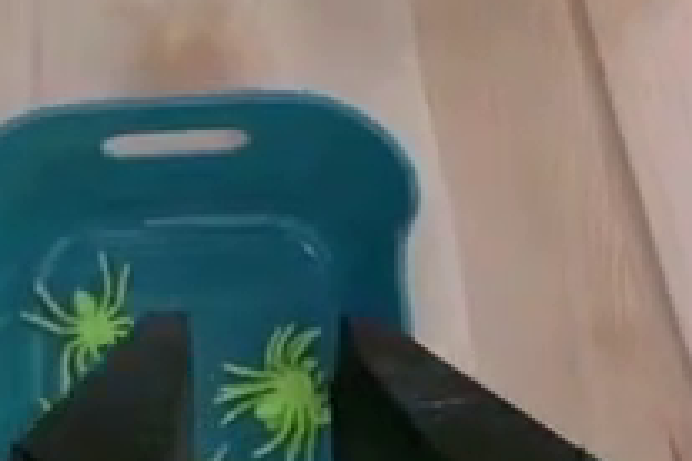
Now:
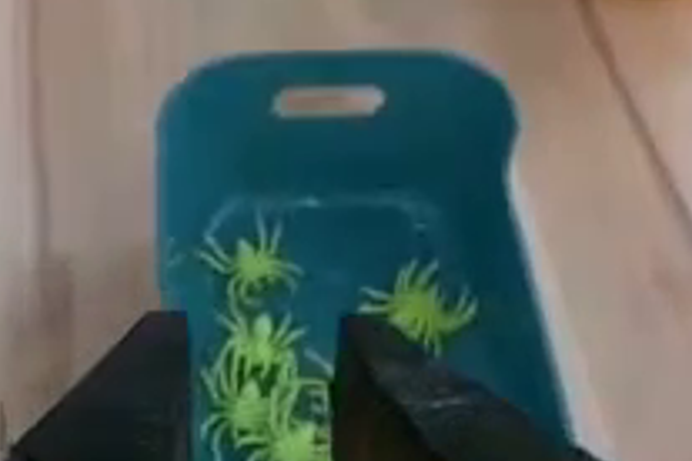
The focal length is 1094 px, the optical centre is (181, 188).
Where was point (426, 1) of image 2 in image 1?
out of view
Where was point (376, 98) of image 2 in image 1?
[237, 138]
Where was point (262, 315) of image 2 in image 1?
hidden
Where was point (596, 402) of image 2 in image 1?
out of view
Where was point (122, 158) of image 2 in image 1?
out of view
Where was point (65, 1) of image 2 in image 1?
out of view
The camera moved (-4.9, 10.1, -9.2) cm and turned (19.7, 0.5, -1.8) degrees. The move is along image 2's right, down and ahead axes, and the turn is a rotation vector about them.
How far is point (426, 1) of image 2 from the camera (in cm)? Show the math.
Same point in image 1: out of view, so can't triangulate
Depth ~ 42.0 cm
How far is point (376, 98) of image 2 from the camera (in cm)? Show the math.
Same point in image 1: (237, 138)
Lens distortion: small
Corrected for the turn = (237, 138) rotated by (-19.7, -0.5, 1.8) degrees = (225, 526)
Disparity in y = 526 - 98 = 428 px
Pixels from centre = 526 - 188 = 338 px
Depth = (focal length * move down - pixels from centre * move ahead) / disparity = (1094 * 10.1 - 338 * (-9.2)) / 428 = (11049.4 - (-3109.6)) / 428 = 14159 / 428 = 33.1 cm
